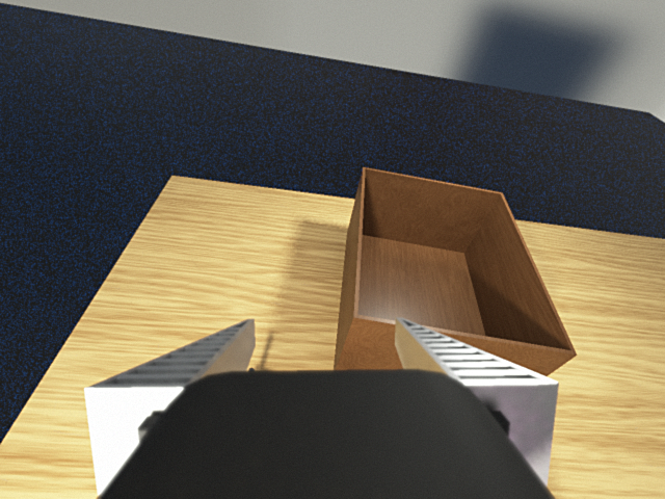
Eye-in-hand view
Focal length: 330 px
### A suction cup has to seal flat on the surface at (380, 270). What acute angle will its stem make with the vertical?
0°

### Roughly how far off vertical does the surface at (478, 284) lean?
1°

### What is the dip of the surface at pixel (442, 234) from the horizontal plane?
90°

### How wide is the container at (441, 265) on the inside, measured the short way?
27.4 centimeters

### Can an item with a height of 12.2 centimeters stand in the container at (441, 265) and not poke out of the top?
yep

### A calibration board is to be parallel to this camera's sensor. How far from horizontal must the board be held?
45°

